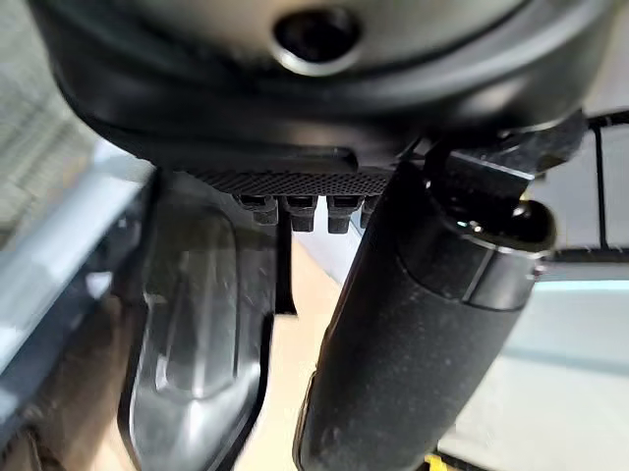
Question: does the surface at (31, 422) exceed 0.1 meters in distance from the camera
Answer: yes

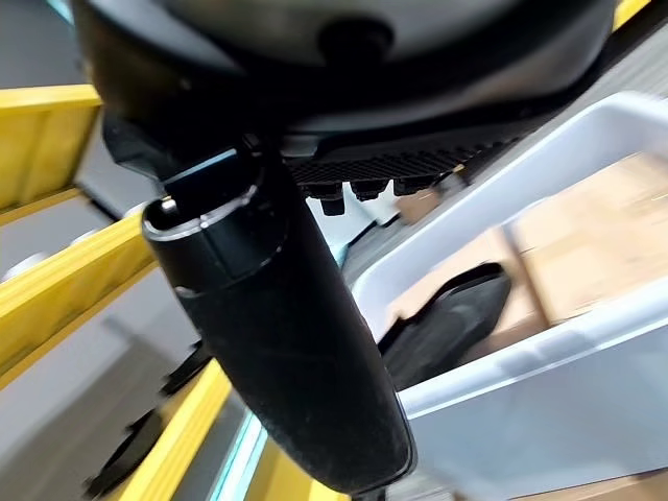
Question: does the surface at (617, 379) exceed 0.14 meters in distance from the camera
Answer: yes

